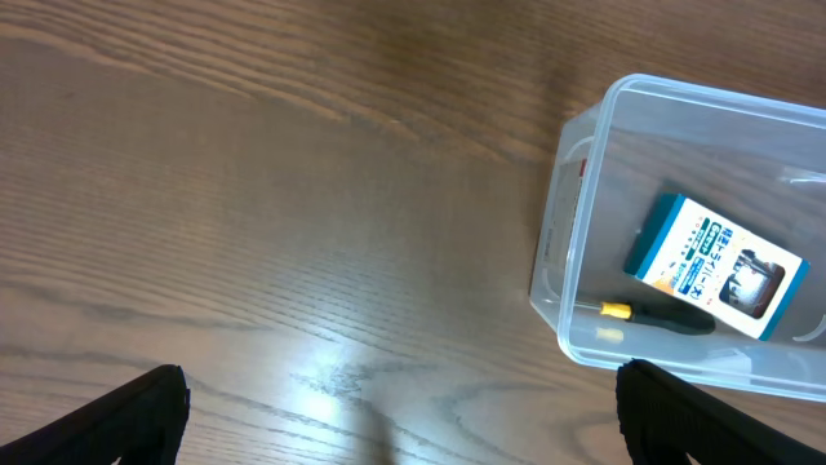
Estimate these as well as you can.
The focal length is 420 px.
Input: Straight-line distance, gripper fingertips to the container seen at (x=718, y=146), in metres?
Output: About 0.392 m.
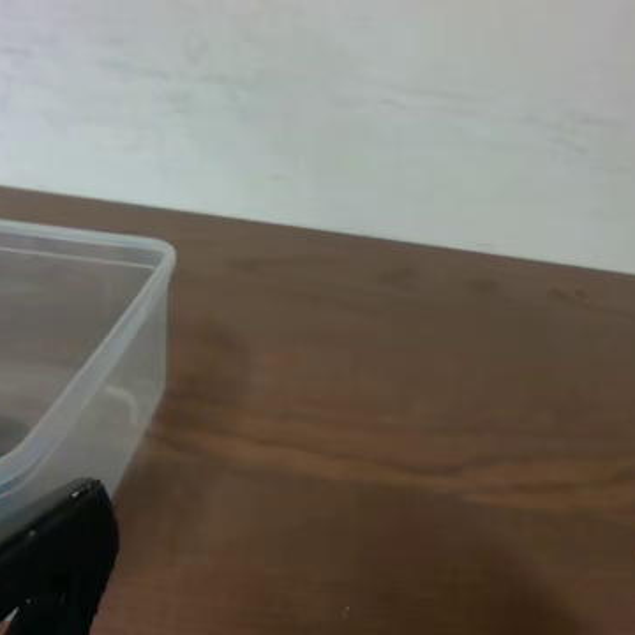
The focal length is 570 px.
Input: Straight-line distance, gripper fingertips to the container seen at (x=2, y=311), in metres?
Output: About 0.343 m.
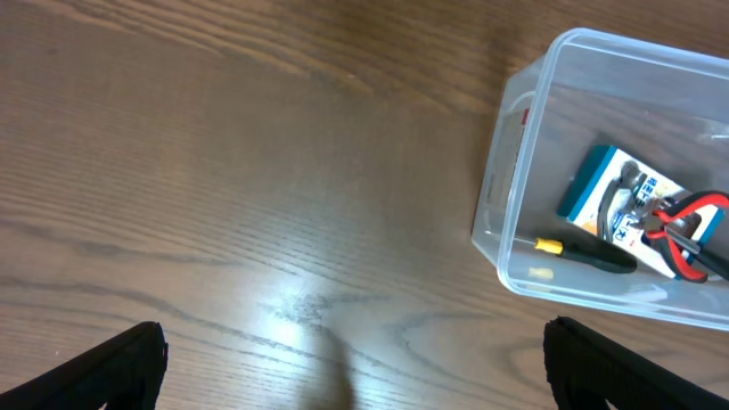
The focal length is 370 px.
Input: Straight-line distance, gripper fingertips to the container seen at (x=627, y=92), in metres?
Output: About 0.372 m.
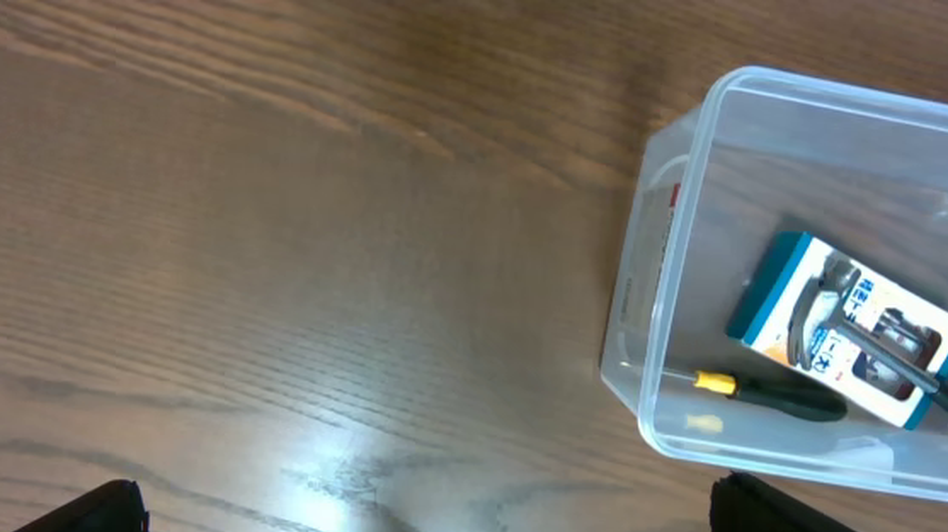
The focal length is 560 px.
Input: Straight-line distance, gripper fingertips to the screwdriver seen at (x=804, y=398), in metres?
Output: About 0.351 m.
